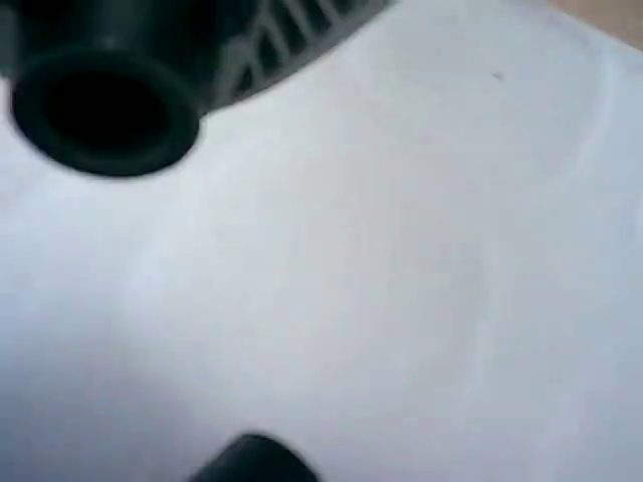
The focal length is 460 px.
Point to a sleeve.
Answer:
(105, 160)

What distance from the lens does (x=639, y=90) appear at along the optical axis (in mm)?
144

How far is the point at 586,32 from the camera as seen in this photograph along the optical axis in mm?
137
